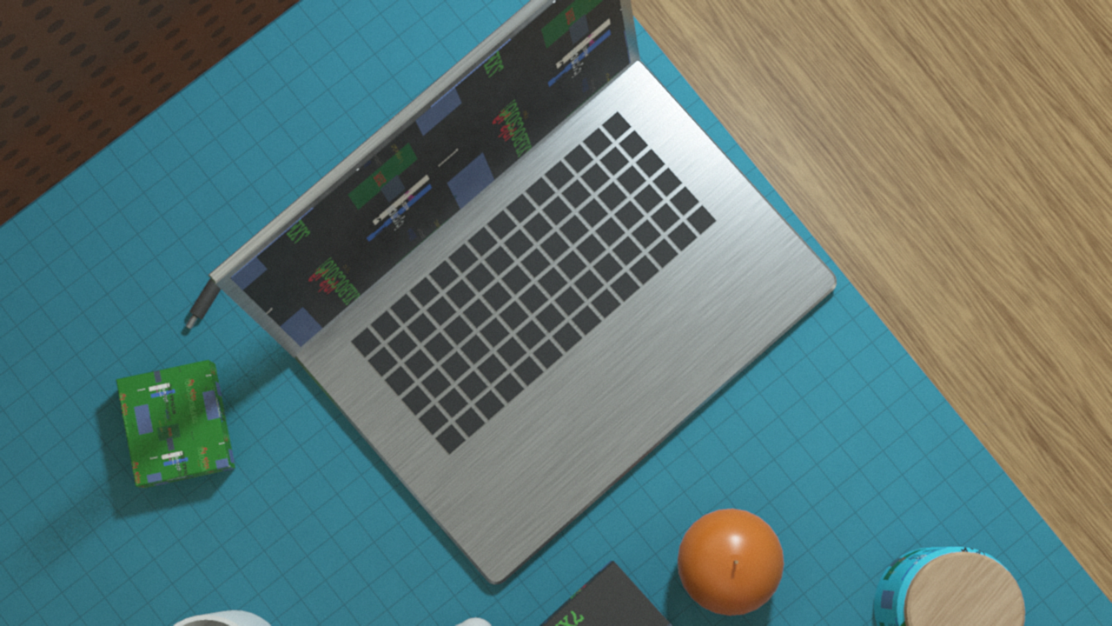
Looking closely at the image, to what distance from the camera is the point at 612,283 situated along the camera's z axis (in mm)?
1393

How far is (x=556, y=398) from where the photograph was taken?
1.383m

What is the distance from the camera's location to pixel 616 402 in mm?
1383

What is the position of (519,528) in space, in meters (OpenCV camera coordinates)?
(-0.026, 0.157, 1.371)

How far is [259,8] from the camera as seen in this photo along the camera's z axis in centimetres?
152.3

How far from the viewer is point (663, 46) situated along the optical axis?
2.218 meters

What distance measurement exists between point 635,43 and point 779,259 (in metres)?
0.192

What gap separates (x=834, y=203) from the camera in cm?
219.4

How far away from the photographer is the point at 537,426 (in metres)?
1.380

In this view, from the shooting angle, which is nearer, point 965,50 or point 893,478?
point 893,478

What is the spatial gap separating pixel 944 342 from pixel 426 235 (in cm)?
96.3

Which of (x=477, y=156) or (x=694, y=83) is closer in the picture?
(x=477, y=156)

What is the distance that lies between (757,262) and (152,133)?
0.465 m

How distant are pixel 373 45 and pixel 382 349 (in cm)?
23.4

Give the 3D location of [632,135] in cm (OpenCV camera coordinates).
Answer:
(5.8, -13.3, 140.8)

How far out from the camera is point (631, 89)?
4.636 ft

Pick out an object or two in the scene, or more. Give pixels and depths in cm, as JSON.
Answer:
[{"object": "plug", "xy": [203, 303], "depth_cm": 139.2}]
